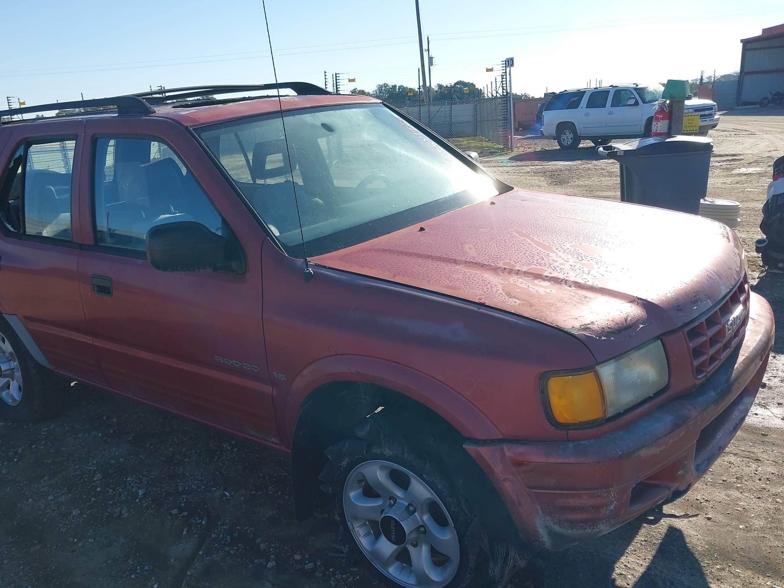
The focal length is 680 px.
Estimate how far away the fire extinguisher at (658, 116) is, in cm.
742.6
